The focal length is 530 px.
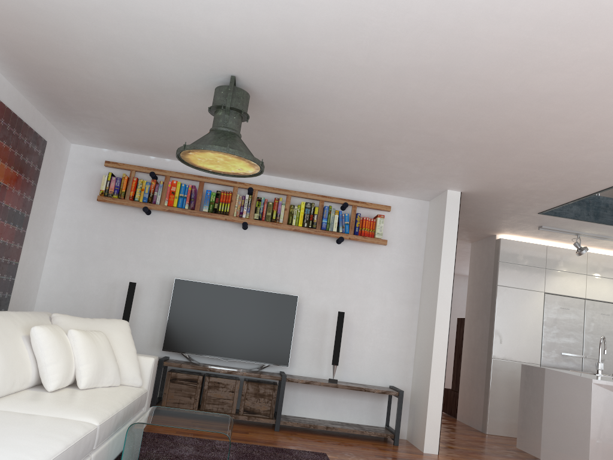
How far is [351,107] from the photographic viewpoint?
3.68 m

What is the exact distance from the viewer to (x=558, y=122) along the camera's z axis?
3.47 m

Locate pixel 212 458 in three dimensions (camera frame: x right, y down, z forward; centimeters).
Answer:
(-64, 156, 362)

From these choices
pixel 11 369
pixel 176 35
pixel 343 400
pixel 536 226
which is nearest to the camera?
pixel 11 369

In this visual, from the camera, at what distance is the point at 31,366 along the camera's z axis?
307cm

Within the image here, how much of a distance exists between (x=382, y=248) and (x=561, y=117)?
8.54ft

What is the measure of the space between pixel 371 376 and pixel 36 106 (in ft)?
13.2

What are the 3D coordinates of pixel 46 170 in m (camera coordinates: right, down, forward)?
(-2.45, -0.56, 5.01)

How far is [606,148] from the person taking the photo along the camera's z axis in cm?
378

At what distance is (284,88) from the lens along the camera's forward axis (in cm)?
353

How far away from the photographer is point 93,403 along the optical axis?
292cm

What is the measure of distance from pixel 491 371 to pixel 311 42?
5.15m

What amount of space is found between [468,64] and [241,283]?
3.33 m

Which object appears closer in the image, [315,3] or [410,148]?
[315,3]

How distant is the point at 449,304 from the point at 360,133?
202 cm

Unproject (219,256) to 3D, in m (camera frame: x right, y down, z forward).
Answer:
(-0.89, 0.28, 5.49)

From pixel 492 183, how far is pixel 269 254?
2310 mm

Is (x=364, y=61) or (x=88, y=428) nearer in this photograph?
(x=88, y=428)

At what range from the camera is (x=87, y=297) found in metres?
5.28

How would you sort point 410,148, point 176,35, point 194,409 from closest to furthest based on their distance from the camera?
point 176,35 < point 410,148 < point 194,409

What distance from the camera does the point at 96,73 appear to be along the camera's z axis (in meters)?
3.70

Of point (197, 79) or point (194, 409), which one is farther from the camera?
point (194, 409)

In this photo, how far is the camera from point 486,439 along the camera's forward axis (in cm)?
609
